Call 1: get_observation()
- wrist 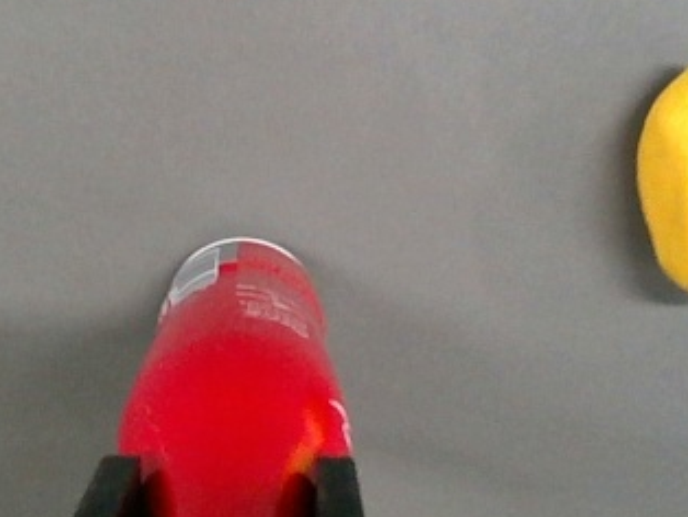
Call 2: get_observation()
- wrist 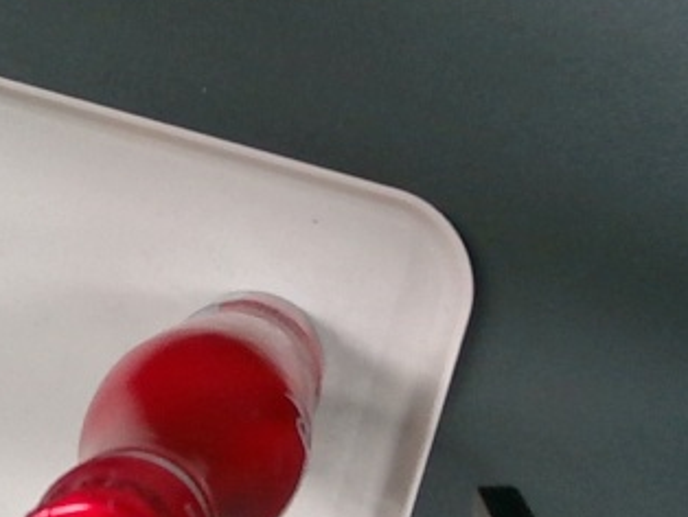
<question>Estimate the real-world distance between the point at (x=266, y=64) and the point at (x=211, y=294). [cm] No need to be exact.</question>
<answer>About 9 cm</answer>
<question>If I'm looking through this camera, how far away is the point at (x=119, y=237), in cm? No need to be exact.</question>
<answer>About 30 cm</answer>
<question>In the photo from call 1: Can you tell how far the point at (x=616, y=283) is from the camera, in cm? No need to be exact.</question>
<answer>About 31 cm</answer>
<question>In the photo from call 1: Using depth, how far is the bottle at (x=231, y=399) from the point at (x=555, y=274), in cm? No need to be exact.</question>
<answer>About 17 cm</answer>
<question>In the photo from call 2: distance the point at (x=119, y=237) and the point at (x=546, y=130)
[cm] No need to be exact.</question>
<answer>About 16 cm</answer>
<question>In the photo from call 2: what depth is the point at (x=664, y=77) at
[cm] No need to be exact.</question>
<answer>About 30 cm</answer>
